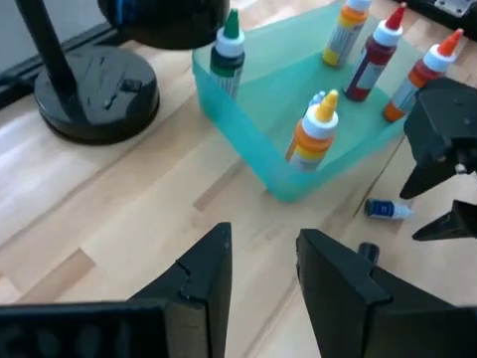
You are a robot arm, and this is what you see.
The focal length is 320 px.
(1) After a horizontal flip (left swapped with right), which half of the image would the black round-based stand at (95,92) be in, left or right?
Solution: Right.
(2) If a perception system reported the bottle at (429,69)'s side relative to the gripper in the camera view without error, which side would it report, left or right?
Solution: Right.
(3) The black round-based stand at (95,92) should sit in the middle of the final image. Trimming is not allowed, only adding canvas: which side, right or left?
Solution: Left.
